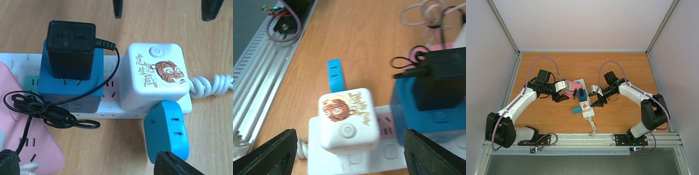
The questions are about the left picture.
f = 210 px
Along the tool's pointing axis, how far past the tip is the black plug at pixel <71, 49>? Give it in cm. The approach-axis offset between the TCP and the black plug at pixel <71, 49> is 7.0 centimetres.
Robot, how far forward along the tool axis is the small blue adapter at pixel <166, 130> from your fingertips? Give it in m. Measured along the approach axis, the fingertips are short of the small blue adapter at pixel <166, 130> by 0.077 metres.
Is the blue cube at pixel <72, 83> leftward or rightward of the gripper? Compared with the jaws, the blue cube at pixel <72, 83> is off to the left.
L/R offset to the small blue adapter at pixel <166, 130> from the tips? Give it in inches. Relative to the jaws, the side-to-side position of the small blue adapter at pixel <166, 130> is 2.7 inches right.
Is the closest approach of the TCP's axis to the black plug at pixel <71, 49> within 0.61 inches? No
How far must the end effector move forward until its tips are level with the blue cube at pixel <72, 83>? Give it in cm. For the fingertips to be even with the blue cube at pixel <72, 83>, the arm must advance 9.8 centimetres.
